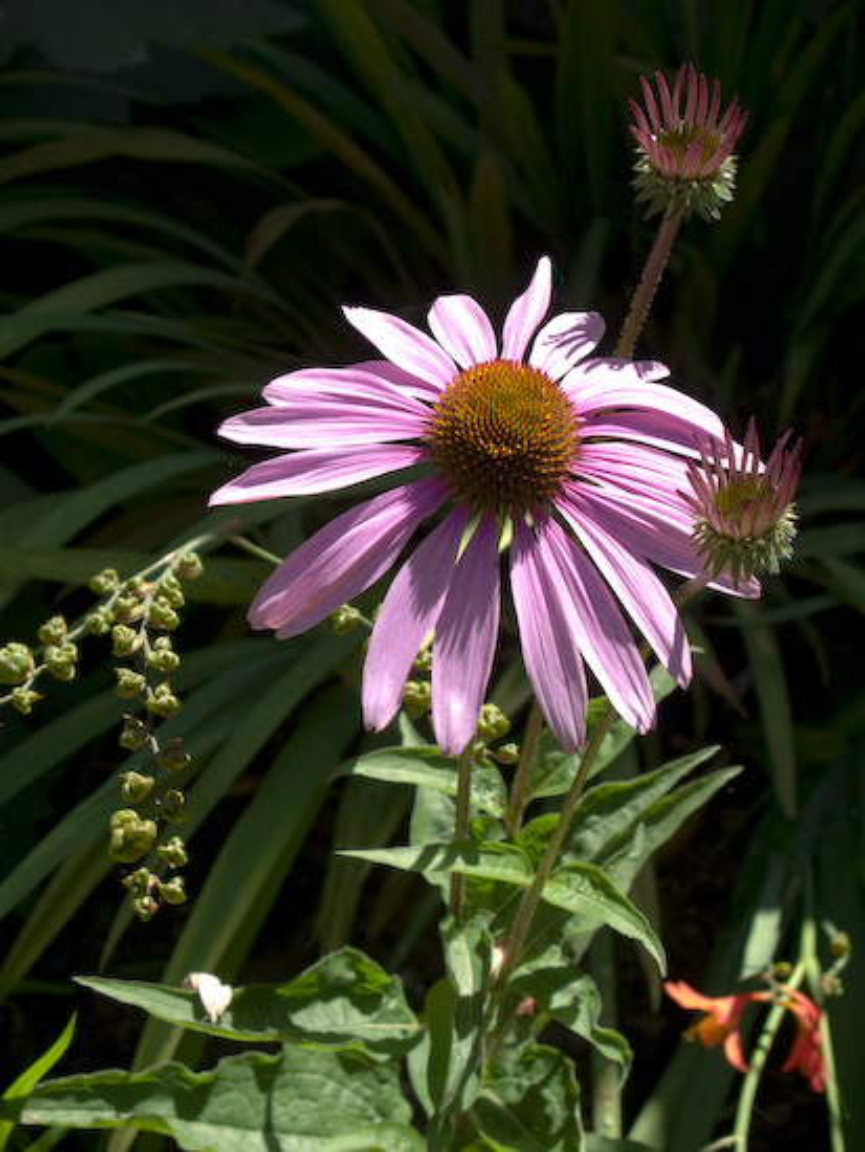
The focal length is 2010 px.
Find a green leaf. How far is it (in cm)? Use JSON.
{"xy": [292, 1008], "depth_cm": 42.2}
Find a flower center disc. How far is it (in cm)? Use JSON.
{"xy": [503, 436], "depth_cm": 38.9}
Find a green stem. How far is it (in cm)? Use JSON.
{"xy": [551, 851], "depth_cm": 39.2}
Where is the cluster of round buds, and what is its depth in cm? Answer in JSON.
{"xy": [135, 734], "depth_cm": 36.5}
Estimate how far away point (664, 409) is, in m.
0.382
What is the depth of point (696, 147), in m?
0.376
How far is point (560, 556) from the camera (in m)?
0.378
